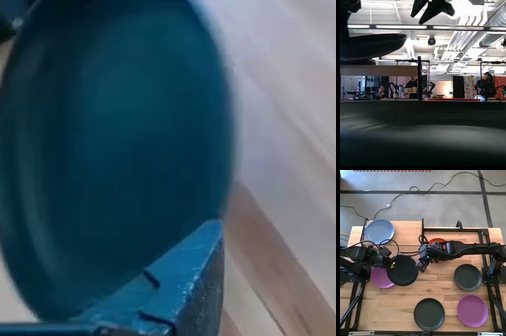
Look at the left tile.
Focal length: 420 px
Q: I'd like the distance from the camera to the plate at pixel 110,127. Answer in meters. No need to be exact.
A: 0.24 meters.
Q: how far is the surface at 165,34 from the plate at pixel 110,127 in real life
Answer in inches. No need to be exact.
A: 2 inches.
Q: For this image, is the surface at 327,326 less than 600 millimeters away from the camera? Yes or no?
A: Yes.
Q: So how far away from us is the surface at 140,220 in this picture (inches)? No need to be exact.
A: 9 inches.
